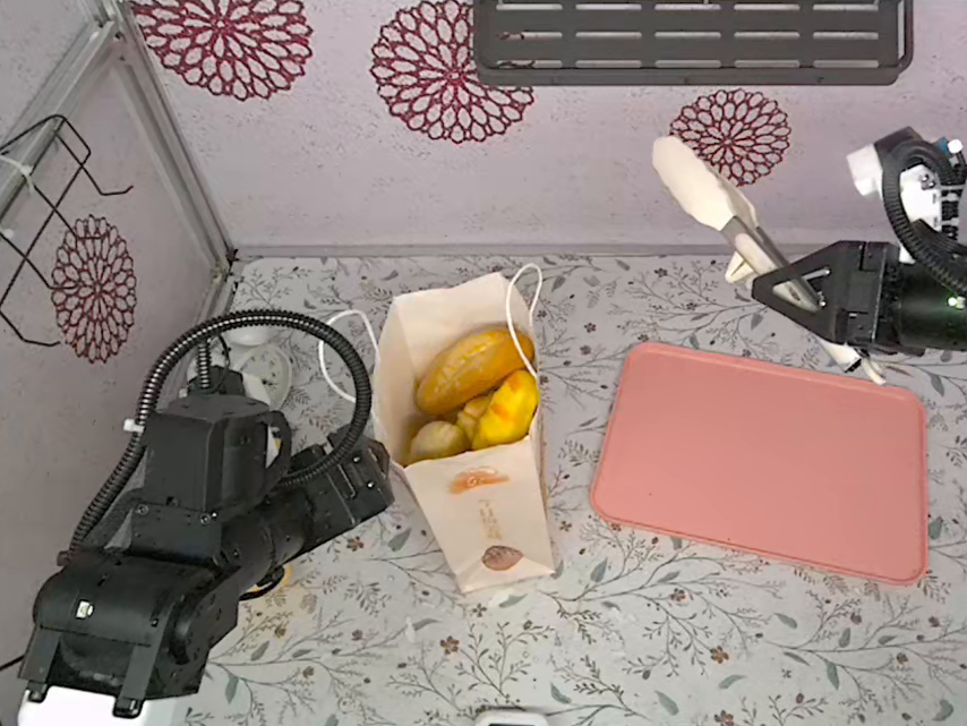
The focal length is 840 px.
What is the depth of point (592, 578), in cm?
92.4
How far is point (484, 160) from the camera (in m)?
1.165
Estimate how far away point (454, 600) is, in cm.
90.6
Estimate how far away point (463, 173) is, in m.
1.182
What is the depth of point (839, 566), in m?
0.923
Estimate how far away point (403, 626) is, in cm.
89.0
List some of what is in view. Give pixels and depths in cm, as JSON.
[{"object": "yellow orange striped fake bread", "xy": [514, 404], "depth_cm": 79.5}, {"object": "small round fake bread", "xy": [436, 438], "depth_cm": 80.7}]
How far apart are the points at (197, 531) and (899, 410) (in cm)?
85.0
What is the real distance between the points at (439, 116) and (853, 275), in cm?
72.2
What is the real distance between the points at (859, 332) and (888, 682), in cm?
50.9
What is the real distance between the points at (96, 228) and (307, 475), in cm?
57.8
